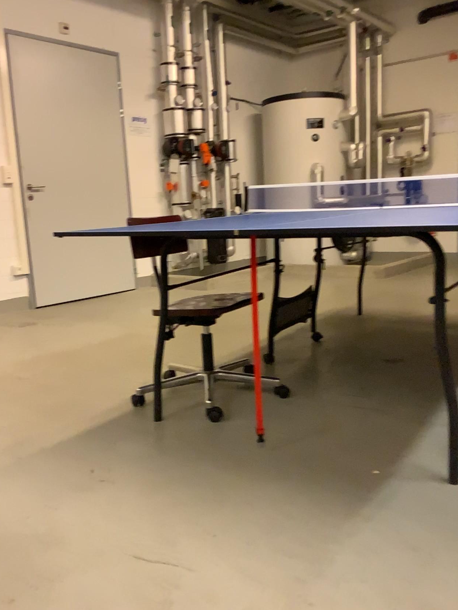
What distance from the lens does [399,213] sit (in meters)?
1.59

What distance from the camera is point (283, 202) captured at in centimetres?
324

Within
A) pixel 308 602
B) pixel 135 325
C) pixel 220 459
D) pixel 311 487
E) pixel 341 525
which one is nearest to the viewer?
pixel 308 602

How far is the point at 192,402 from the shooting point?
8.09 ft

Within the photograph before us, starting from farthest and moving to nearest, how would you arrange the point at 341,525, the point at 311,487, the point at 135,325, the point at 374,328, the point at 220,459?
the point at 135,325 → the point at 374,328 → the point at 220,459 → the point at 311,487 → the point at 341,525

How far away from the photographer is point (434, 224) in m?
1.40

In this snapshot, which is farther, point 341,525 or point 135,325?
point 135,325

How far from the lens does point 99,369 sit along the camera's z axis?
3031 millimetres

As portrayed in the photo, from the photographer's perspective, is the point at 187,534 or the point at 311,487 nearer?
the point at 187,534

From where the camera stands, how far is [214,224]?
1.75m

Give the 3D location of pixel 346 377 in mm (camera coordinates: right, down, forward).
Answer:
(550, 340, 2718)

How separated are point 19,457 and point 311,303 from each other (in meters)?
1.73

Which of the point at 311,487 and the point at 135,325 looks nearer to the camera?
the point at 311,487

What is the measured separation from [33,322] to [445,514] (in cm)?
345

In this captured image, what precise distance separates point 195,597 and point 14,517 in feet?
2.12

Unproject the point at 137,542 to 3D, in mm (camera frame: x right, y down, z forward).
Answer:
(-228, 595, 1469)

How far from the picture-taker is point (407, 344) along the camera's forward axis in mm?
3218

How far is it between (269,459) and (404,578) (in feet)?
2.24

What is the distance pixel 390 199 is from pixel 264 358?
1018mm

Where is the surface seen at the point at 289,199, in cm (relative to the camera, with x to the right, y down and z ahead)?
(34, -60, 327)

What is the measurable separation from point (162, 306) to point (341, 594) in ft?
4.84

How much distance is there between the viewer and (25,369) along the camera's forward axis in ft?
10.2

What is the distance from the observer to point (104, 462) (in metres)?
1.94
